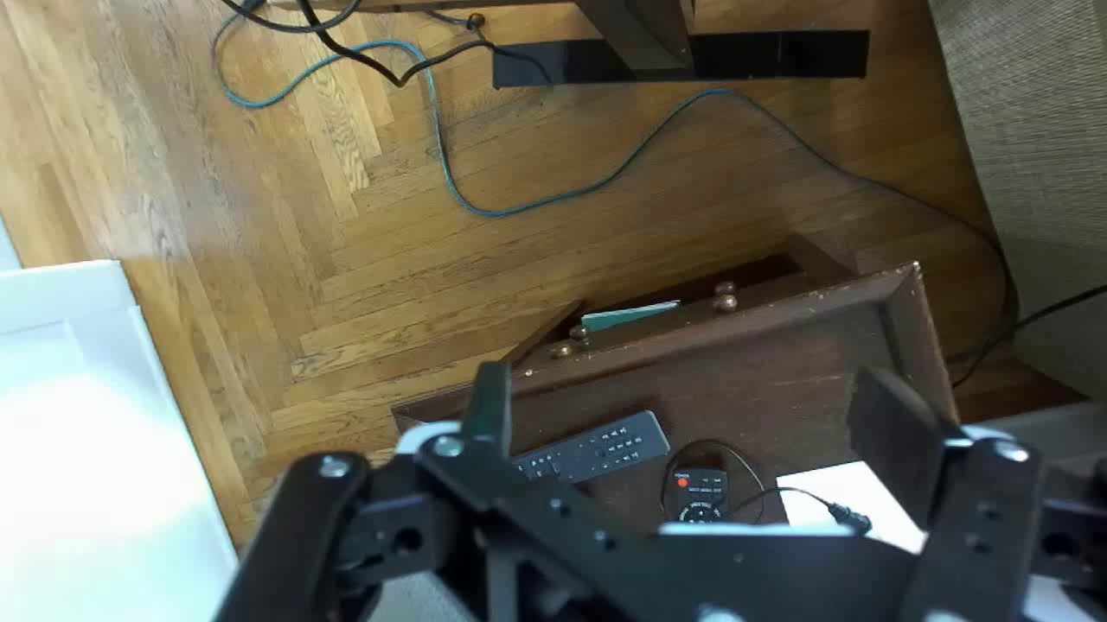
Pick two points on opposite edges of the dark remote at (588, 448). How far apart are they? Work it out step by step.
Actual size ≈ 4.5 cm
Endpoints: (583, 433), (598, 475)
Size in pixels = √((598 − 583)² + (475 − 433)²) = 45 px
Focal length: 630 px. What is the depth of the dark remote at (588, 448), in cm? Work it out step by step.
Distance = focal length × actual size / size in pixels = 630 × 4.5 / 45 = 63.0 cm
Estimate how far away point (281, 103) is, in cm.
140.1
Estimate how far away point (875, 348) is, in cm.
55.1
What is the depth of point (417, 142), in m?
1.333
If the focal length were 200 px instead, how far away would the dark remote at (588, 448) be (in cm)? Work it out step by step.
Distance = focal length × actual size / size in pixels = 200 × 4.5 / 45 = 20.0 cm
